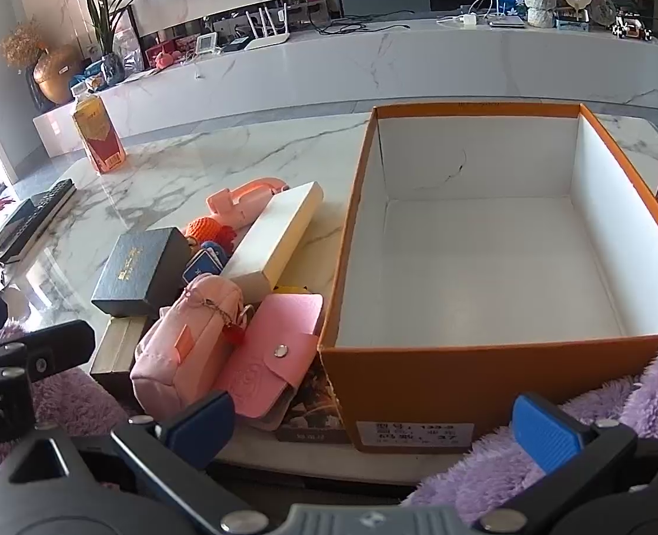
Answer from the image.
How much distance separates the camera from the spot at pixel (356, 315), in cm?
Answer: Roughly 27.9 cm from the viewpoint.
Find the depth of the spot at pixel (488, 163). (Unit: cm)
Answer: Its depth is about 43.6 cm.
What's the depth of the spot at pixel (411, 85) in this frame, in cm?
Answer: Close to 172.6 cm.
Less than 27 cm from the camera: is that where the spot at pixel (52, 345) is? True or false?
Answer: true
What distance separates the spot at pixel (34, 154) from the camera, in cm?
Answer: It's roughly 244.1 cm from the lens.
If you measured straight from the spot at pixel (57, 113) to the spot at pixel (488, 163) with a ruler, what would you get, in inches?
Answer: I'd say 104.1 in.
